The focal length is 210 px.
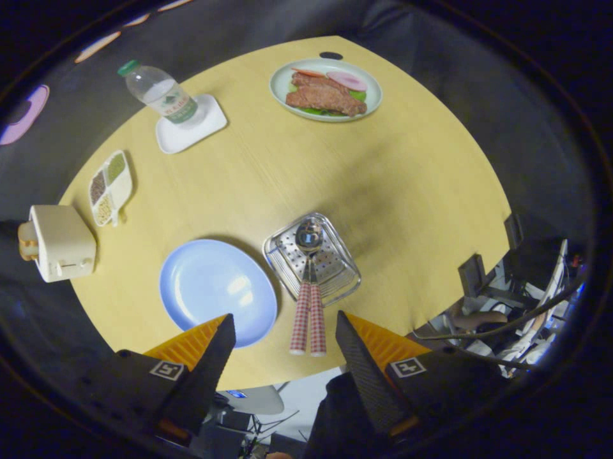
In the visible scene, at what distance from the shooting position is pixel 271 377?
305mm

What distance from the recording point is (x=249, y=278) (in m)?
0.31

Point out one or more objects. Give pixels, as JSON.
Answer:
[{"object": "wire holder", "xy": [340, 267]}]

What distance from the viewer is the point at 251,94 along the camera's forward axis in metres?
0.33

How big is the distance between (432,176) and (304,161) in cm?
24.1

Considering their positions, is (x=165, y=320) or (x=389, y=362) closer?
(x=389, y=362)

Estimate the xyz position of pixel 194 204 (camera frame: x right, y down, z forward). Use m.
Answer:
(-0.191, -0.051, 0.321)

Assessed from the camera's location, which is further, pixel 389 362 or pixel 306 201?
pixel 306 201

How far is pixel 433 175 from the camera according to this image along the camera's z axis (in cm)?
33.2

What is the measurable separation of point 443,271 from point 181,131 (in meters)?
0.58

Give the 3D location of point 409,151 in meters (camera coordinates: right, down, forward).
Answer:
(0.197, -0.170, 0.336)

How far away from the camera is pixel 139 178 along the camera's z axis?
12.37 inches

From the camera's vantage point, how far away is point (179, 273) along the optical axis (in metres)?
0.30

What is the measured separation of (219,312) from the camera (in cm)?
31.1

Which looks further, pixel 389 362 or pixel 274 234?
pixel 274 234

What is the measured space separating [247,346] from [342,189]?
1.101ft

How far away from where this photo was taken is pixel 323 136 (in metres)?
0.33

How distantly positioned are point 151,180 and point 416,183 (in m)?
0.50
